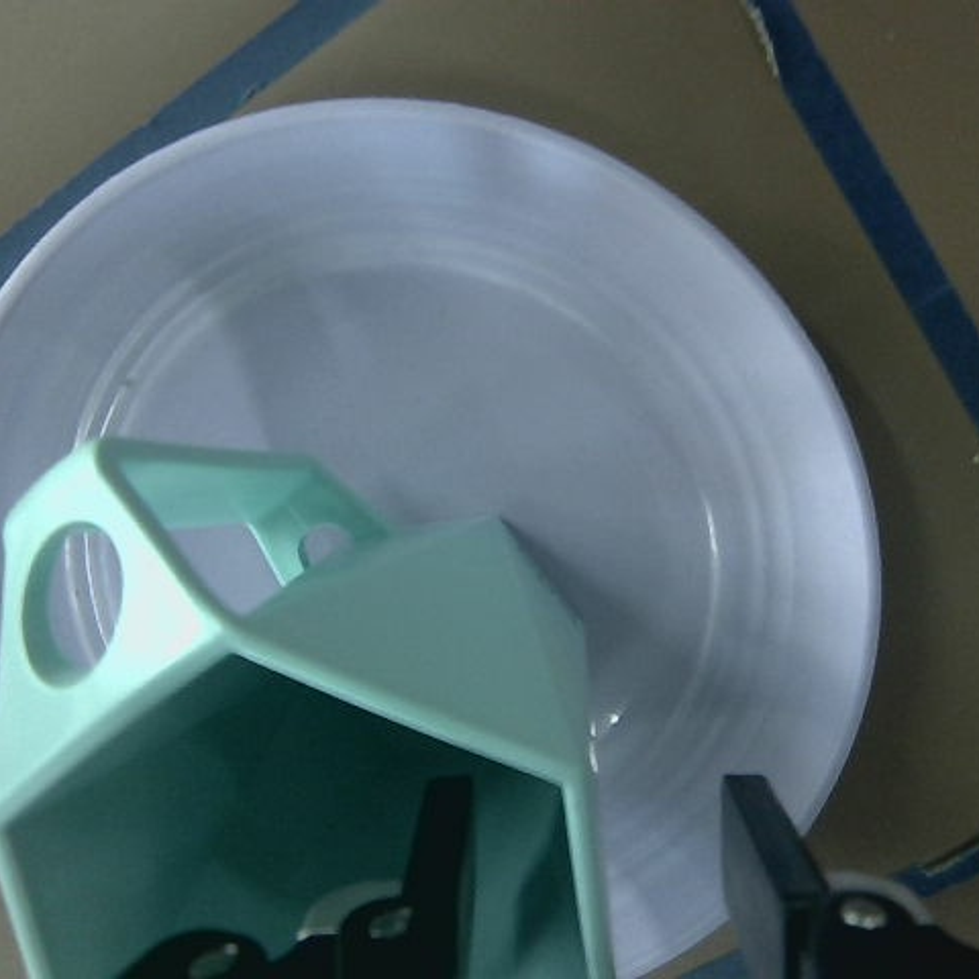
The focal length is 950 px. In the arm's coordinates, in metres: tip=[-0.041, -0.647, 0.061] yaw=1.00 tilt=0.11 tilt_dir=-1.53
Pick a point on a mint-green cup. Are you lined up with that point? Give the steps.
Mint-green cup: pixel (378, 676)
Spot straight below the gripper: (602, 695)
Gap right in the picture ~ -0.025 m
Gap up in the picture ~ 0.043 m
Picture right, in the arm's axes = (cos(yaw), sin(yaw)) = (cos(1.00), sin(1.00)) = (0.540, 0.841)
Picture up, in the arm's axes = (-sin(yaw), cos(yaw)) = (-0.841, 0.540)
Move = gap right * picture right + gap up * picture up = -0.025 * (0.540, 0.841) + 0.043 * (-0.841, 0.540) = (-0.050, 0.002) m
Target = tip + move = (-0.041, -0.647) + (-0.050, 0.002) = (-0.091, -0.645) m
Distance to move = sqrt((-0.050)**2 + 0.002**2) = 0.050 m
Lined up (within 0.02 m)? 0.050 >= 0.02, so no
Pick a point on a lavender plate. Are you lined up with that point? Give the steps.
Lavender plate: pixel (539, 308)
Spot straight below the gripper: (602, 695)
Gap right in the picture ~ -0.013 m
Gap up in the picture ~ 0.088 m
Picture right, in the arm's axes = (cos(yaw), sin(yaw)) = (cos(1.00), sin(1.00)) = (0.540, 0.841)
Picture up, in the arm's axes = (-sin(yaw), cos(yaw)) = (-0.841, 0.540)
Move = gap right * picture right + gap up * picture up = -0.013 * (0.540, 0.841) + 0.088 * (-0.841, 0.540) = (-0.081, 0.037) m
Target = tip + move = (-0.041, -0.647) + (-0.081, 0.037) = (-0.122, -0.610) m
Distance to move = sqrt((-0.081)**2 + 0.037**2) = 0.089 m
Lined up (within 0.02 m)? 0.089 >= 0.02, so no
